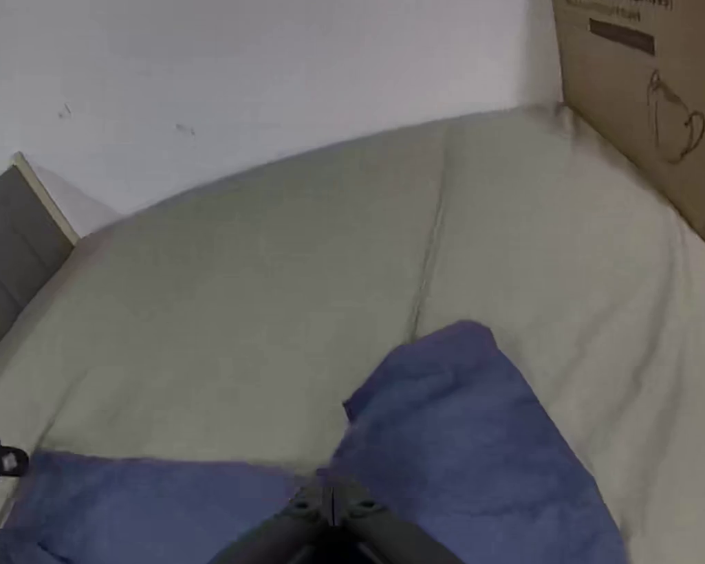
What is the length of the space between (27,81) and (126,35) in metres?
0.386

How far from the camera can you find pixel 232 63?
0.810m

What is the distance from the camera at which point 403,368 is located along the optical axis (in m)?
0.343

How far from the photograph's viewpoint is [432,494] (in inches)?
9.75

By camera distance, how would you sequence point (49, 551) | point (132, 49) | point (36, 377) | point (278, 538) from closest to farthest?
1. point (278, 538)
2. point (49, 551)
3. point (36, 377)
4. point (132, 49)

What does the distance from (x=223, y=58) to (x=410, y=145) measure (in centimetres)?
48.8

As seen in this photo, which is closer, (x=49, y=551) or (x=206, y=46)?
(x=49, y=551)

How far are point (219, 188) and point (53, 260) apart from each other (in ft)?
2.081

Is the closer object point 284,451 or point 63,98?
point 284,451

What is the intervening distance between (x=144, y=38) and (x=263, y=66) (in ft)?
1.039

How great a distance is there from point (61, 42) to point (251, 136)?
61.8 cm

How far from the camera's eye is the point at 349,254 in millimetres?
529

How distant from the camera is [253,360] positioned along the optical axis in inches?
16.70

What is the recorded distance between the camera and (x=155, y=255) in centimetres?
75.1

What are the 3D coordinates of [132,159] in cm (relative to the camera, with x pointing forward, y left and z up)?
(97.6, 62.2, 36.6)

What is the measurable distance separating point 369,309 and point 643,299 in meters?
0.302

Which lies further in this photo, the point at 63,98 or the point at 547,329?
the point at 63,98

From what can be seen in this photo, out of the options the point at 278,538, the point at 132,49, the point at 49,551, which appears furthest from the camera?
the point at 132,49

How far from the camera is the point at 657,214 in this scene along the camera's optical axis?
0.426 metres

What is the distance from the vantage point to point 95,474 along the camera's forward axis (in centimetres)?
34.6

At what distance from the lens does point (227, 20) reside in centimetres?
74.2

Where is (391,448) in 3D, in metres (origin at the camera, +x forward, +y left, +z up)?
(0.285, -0.032, -0.129)

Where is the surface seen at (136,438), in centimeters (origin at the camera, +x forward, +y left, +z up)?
(37.7, 24.7, -17.6)
